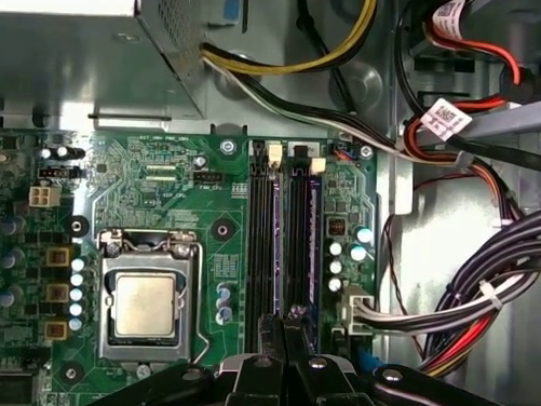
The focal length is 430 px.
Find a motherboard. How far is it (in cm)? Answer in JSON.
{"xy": [82, 261], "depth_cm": 21.3}
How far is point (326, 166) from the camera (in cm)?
22.6
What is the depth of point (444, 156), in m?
0.20
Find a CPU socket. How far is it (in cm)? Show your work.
Position in the image: (147, 295)
Edges: (149, 230), (149, 362)
Apparent size = 362 - 230 = 132 px
Actual size ≈ 6.6 cm
Depth = focal length * actual size / apparent size = 430 * 6.6 / 132 = 21.5 cm
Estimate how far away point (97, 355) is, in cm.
21.7
